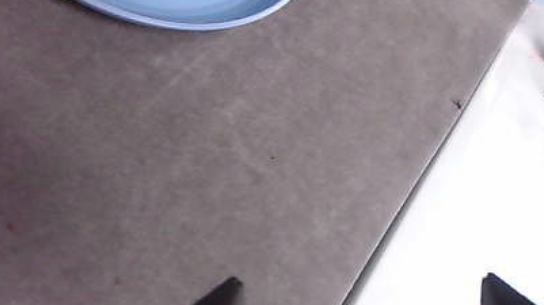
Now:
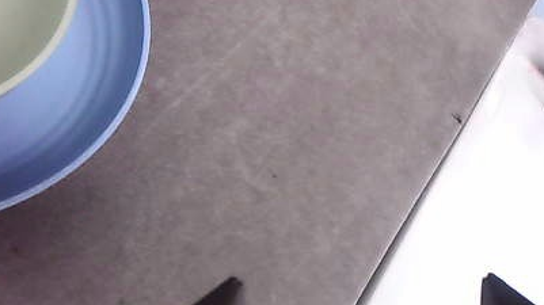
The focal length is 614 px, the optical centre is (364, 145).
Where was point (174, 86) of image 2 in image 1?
[172, 64]
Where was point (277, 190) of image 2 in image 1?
[275, 172]
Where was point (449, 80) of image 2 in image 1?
[449, 65]
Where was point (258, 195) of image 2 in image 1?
[256, 177]
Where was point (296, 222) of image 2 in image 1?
[294, 205]
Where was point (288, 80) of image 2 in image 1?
[287, 61]
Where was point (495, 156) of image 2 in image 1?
[494, 142]
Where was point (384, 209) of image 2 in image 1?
[382, 193]
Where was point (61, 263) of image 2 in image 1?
[57, 241]
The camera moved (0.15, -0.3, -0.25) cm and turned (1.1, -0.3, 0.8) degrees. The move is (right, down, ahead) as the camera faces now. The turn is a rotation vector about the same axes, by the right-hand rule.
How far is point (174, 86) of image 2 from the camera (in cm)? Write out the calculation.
Same point in image 1: (172, 64)
Lens distortion: small
Corrected for the turn = (172, 64) rotated by (-1.1, 0.3, -0.8) degrees = (175, 79)
Shift in y = 79 - 86 = -7 px, too small to triangulate
Depth ≈ 32.2 cm
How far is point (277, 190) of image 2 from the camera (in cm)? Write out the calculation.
Same point in image 1: (275, 172)
Lens distortion: small
Corrected for the turn = (275, 172) rotated by (-1.1, 0.3, -0.8) degrees = (279, 185)
Shift in y = 185 - 190 = -5 px, too small to triangulate
Depth ≈ 33.7 cm
